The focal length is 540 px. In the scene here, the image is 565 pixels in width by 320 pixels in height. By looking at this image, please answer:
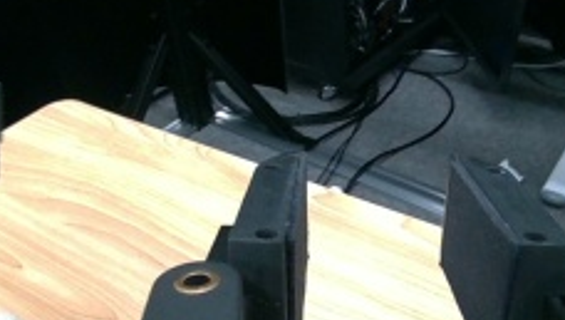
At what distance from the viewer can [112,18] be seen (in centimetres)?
141.5

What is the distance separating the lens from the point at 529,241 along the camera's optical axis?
0.230 ft

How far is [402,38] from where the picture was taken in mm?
1765

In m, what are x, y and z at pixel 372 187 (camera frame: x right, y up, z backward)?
(0.233, -0.070, -1.361)

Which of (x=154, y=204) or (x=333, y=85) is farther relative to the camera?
(x=333, y=85)

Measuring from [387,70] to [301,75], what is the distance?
1.059 feet

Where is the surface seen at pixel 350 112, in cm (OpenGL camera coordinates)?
(21.0, 14.2, -162.8)

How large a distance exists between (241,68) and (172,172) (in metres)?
1.175

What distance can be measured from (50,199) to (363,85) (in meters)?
1.311

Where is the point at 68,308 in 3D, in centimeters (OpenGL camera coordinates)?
(-14.3, -10.0, -37.3)

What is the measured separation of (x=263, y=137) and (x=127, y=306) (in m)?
1.203

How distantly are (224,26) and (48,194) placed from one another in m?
1.152

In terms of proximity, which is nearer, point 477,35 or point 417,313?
point 417,313

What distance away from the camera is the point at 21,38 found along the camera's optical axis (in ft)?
4.100

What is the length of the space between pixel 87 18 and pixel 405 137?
2.874 ft

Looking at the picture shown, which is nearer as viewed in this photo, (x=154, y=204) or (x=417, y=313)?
(x=417, y=313)

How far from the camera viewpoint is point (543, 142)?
1432mm

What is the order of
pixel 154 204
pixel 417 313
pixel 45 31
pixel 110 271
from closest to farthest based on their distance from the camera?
1. pixel 417 313
2. pixel 110 271
3. pixel 154 204
4. pixel 45 31

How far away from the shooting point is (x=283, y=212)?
0.083 metres

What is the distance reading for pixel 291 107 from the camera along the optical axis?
1.675m

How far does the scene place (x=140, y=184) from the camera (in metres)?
0.470

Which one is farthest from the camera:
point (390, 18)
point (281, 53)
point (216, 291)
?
point (390, 18)

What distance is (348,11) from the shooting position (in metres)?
1.487
